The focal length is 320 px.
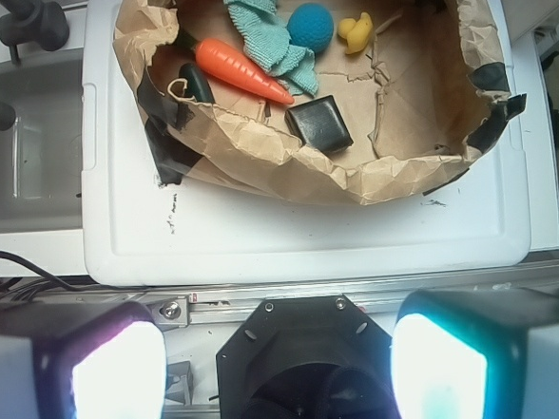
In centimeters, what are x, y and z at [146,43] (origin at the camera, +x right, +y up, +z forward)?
(-7.9, 10.0, 18.0)

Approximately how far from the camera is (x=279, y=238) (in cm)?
28.0

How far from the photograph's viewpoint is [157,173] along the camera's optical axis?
280 mm

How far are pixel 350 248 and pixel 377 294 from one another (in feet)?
0.156

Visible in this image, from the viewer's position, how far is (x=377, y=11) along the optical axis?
291 millimetres

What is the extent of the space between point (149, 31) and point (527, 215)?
0.348 metres

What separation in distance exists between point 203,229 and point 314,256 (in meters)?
0.101

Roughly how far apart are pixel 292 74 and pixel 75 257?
0.854ft

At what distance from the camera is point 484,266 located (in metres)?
0.283

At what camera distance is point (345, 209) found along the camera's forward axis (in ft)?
0.926

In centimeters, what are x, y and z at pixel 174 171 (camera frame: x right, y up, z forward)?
(-9.4, 3.4, 27.8)

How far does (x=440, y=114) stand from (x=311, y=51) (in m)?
0.131

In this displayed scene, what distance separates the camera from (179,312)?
27.3cm

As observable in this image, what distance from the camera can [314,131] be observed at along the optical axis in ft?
0.877

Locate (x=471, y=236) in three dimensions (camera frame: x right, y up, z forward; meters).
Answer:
(0.175, -0.024, 0.284)

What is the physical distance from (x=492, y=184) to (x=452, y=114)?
0.075 metres

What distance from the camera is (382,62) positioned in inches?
11.43

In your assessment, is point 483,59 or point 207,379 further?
point 207,379

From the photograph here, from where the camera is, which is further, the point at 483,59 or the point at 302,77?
the point at 302,77

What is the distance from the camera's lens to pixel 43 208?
27.9 centimetres
